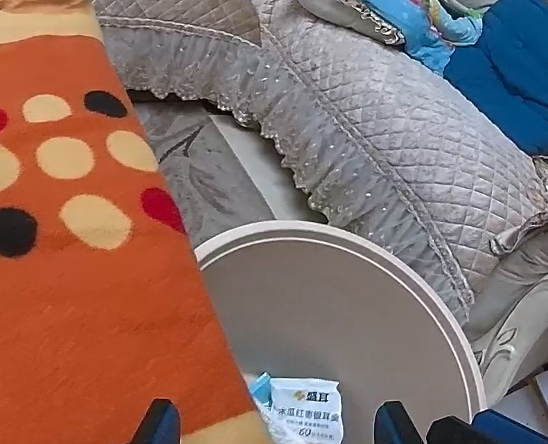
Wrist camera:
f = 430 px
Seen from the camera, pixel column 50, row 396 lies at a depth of 5 in.
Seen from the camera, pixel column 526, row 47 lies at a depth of 36 in.
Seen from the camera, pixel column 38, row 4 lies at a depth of 14 in.
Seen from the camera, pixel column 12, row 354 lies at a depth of 5 in.
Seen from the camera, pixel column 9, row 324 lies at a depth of 5 in.
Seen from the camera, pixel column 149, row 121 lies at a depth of 43 in.
